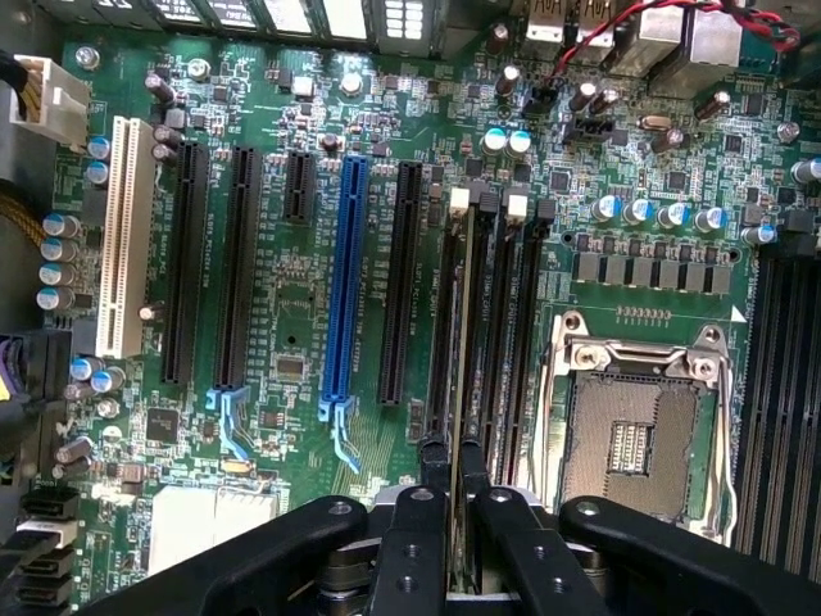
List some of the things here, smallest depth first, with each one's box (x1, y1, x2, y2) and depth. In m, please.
white power connector: [9, 55, 91, 151], 0.173 m
green computer motherboard: [63, 28, 821, 604], 0.195 m

